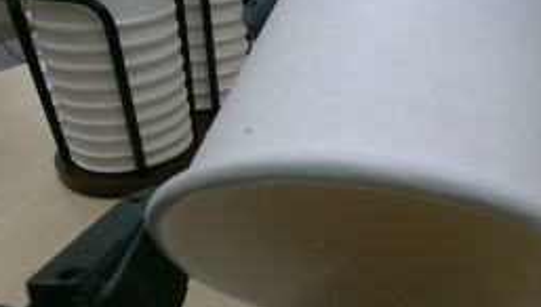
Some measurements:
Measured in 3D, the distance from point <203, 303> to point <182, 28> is 7.4in.
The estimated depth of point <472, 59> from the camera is 2.3in.
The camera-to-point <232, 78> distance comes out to 15.4in.
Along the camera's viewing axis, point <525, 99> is 2.2in out.
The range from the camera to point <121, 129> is 11.9in.
